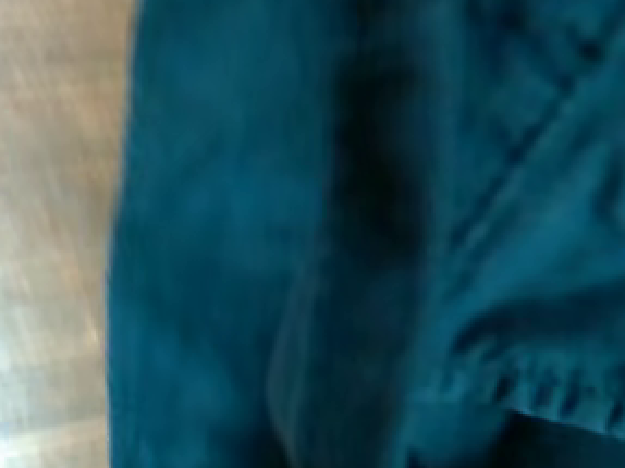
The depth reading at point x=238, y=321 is 0.135 metres.
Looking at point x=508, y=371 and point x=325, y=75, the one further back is point x=508, y=371.
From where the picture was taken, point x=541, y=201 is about 0.141 metres away.
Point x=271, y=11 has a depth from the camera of 0.116 metres.
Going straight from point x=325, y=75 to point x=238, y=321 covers 0.048 metres.
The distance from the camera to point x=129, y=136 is 0.117 metres.
